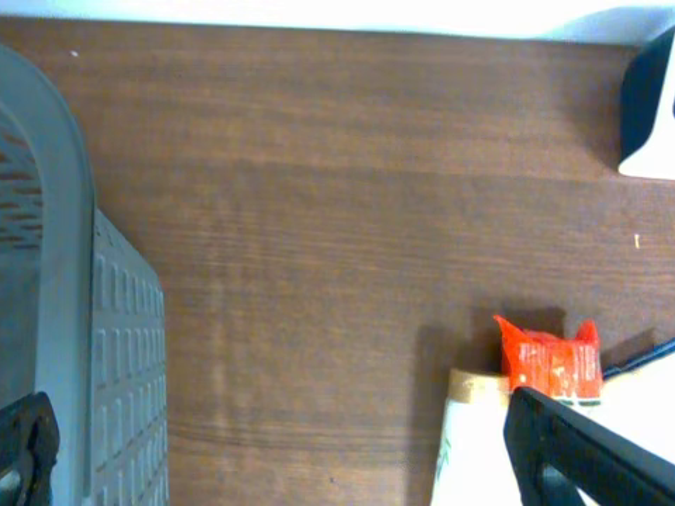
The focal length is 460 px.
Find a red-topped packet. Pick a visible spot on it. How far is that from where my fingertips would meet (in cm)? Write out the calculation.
Where the fingertips would meet: at (280, 415), depth ≈ 9.5 cm
Red-topped packet: at (553, 364), depth ≈ 37.7 cm
Forward = object depth − fingertip depth = 37.7 − 9.5 = 28.2 cm
Right of the fingertips ≈ 22.5 cm
Down from the fingertips ≈ 5.8 cm
Straight-line distance = √(forward² + right² + down²) = √(28.2² + 22.5² + 5.8²) = 36.5 cm
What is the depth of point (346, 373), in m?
0.420
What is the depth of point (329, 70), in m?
0.471
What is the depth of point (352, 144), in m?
0.457
